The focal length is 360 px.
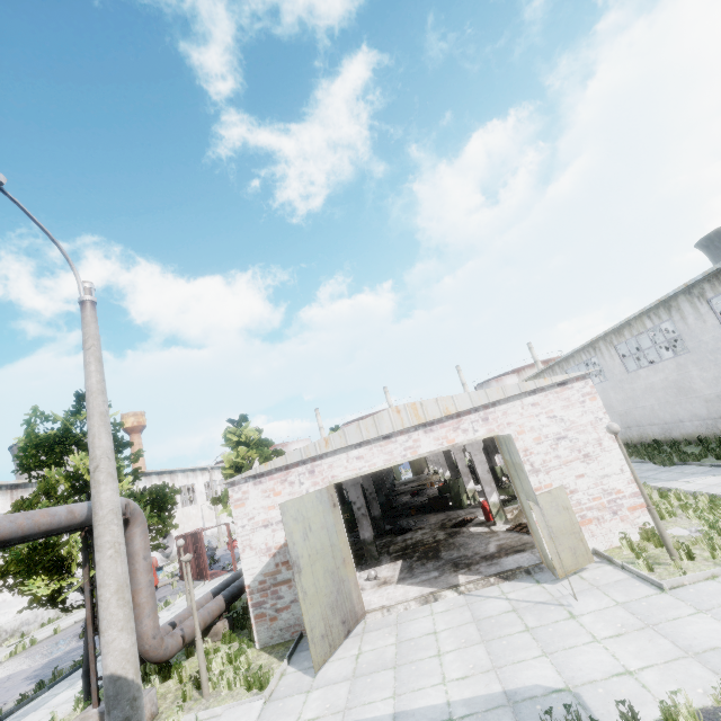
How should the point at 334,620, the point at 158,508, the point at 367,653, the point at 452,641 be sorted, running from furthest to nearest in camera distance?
the point at 158,508 → the point at 334,620 → the point at 367,653 → the point at 452,641

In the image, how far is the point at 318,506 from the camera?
35.3ft

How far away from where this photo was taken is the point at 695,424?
67.1ft

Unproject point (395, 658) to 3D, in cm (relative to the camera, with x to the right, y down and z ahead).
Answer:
(81, 681, 824)

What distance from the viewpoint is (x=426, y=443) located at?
1188 centimetres

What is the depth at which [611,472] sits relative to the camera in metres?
11.0

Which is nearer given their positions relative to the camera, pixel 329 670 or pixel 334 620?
pixel 329 670

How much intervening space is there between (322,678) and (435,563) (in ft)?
20.8

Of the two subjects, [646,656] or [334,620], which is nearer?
[646,656]

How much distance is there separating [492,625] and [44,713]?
13.7 m

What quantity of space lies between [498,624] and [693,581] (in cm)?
420

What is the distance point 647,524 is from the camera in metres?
10.6

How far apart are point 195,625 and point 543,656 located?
27.4 feet

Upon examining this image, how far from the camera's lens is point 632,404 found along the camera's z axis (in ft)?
82.8

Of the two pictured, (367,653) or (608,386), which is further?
(608,386)

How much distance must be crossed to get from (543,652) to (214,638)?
1115cm

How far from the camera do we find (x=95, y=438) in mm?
5980

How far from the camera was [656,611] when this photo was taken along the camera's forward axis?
7148 millimetres

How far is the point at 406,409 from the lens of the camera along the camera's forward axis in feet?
39.3

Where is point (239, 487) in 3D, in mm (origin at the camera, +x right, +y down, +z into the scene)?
(-4107, 4298, 12227)

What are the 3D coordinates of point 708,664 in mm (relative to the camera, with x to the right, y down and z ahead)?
(5344, 4668, 5543)

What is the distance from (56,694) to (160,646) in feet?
21.4

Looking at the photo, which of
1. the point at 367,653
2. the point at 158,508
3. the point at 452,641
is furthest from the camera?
the point at 158,508
